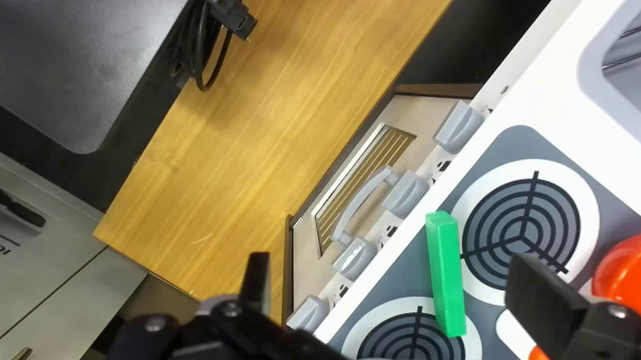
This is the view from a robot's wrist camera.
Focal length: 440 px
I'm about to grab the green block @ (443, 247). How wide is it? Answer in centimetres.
About 2.1 centimetres
